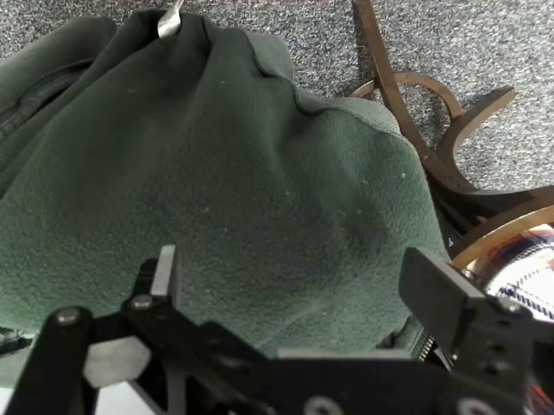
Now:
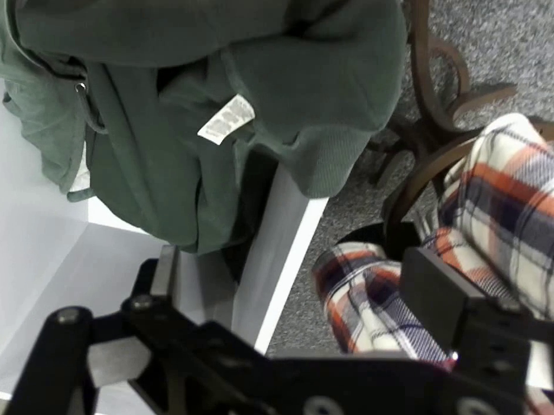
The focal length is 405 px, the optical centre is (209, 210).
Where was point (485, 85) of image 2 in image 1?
[478, 98]
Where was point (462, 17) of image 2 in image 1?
[426, 41]
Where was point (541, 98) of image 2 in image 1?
[547, 91]
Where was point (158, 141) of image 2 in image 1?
hidden
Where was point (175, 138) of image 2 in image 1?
hidden
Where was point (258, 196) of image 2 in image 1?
hidden
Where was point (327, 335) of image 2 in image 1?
hidden
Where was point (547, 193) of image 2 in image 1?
out of view
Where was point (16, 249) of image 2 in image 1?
out of view
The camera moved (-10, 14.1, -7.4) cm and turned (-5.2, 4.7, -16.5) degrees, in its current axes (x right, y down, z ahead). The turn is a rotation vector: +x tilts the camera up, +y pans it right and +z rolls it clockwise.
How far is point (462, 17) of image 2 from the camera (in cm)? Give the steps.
Same point in image 1: (426, 41)
Lens distortion: small
Without the rotation = (426, 41) rotated by (5.2, -4.7, 16.5) degrees = (435, 70)
Parallax in y = 70 − 17 = 53 px
Pixels from centre = 70 − 210 = -140 px
Depth = (focal length × move down − pixels from centre × move ahead) ÷ parallax = (405 × 14.1 − (-140) × (-7.4)) ÷ 53 = (5710.5 − 1036) ÷ 53 = 4674.5 ÷ 53 = 88.2 cm
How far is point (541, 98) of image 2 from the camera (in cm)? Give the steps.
Same point in image 1: (547, 91)
Lens distortion: small
Without the rotation = (547, 91) rotated by (5.2, -4.7, 16.5) degrees = (524, 153)
Parallax in y = 153 − 98 = 55 px
Pixels from centre = 153 − 210 = -57 px
Depth = (focal length × move down − pixels from centre × move ahead) ÷ parallax = (405 × 14.1 − (-57) × (-7.4)) ÷ 55 = (5710.5 − 421.8) ÷ 55 = 5288.7 ÷ 55 = 96.2 cm
